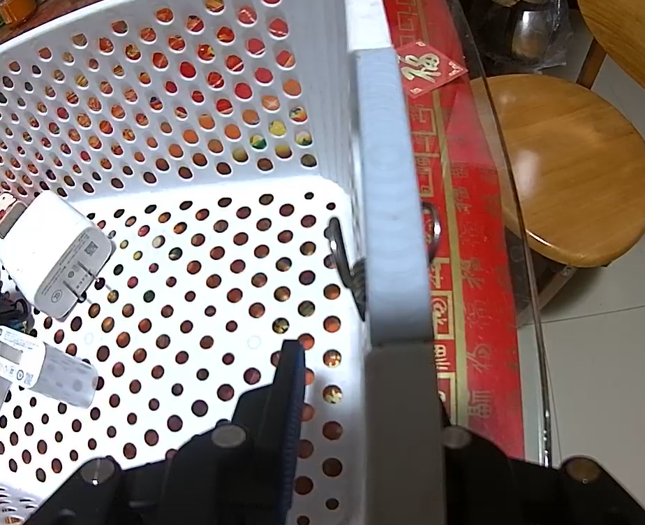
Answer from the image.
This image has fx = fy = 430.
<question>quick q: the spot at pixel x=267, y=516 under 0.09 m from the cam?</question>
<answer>Yes</answer>
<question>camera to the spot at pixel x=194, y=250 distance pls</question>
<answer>The spot at pixel x=194, y=250 lies at roughly 0.226 m from the camera.</answer>
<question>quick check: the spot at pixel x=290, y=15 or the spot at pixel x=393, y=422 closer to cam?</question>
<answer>Out of the spot at pixel x=290, y=15 and the spot at pixel x=393, y=422, closest to the camera is the spot at pixel x=393, y=422.</answer>
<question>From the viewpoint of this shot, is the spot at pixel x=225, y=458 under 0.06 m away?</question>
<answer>No</answer>
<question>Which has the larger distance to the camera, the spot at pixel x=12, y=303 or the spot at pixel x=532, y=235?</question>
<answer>Ranking the spot at pixel x=12, y=303 and the spot at pixel x=532, y=235 by depth, the farther comes out as the spot at pixel x=532, y=235.</answer>
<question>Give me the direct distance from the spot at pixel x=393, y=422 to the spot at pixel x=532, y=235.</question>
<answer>Straight-line distance, the spot at pixel x=393, y=422 to the spot at pixel x=532, y=235: 0.627 m.</answer>
